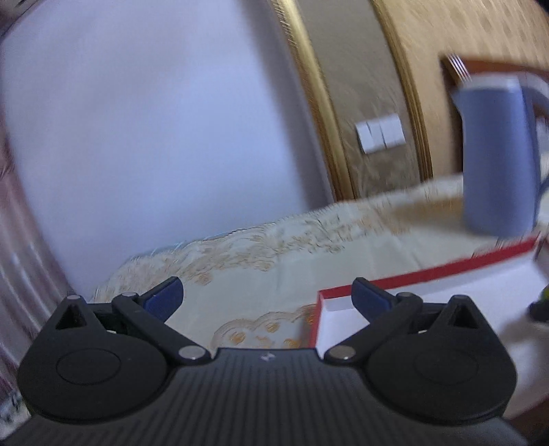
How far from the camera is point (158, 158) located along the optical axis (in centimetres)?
81.3

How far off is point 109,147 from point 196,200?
39.1 centimetres

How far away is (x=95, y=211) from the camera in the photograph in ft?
2.759

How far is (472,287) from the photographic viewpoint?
0.222m

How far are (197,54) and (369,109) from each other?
1.960 feet

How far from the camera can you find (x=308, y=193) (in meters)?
0.897

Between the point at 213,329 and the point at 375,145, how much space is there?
72.5 centimetres

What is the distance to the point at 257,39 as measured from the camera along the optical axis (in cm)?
70.8

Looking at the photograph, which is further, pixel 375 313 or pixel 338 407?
pixel 375 313

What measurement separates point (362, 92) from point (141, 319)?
0.845 m

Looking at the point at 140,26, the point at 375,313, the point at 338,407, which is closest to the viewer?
the point at 338,407

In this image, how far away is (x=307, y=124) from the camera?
2.596 ft

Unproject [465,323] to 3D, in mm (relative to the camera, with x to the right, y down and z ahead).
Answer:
(72, 38, 66)

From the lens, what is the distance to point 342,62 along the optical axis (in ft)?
2.227

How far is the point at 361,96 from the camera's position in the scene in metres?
0.715

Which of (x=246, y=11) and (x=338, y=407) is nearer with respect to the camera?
(x=338, y=407)

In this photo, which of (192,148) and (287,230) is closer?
(287,230)

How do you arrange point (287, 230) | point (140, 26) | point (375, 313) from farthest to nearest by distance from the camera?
point (140, 26)
point (287, 230)
point (375, 313)

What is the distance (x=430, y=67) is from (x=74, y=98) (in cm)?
139.0

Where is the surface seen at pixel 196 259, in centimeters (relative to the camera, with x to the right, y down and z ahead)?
(-15.8, 9.3, 54.1)

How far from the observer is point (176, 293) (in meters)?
0.128

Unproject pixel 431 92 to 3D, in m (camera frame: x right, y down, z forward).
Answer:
(0.635, -0.484, 0.757)

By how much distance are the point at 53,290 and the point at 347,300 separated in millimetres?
1241
